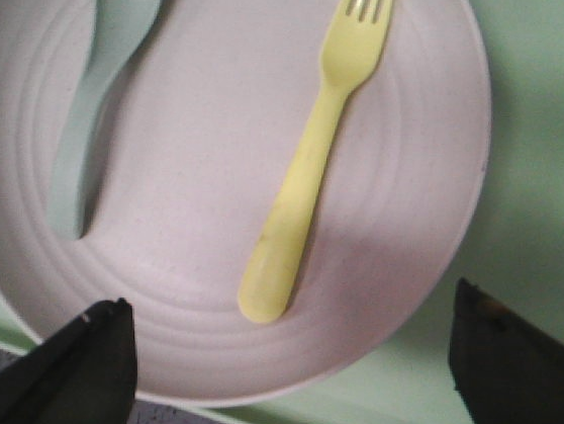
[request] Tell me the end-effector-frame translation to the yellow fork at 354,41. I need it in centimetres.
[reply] Right 2.9cm, up 5.7cm and forward 13.2cm
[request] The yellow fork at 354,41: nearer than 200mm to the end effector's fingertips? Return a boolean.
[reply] True
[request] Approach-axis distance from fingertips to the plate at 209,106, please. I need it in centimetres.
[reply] 13.4cm
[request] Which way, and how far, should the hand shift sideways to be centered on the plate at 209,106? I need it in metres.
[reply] Left 0.037m
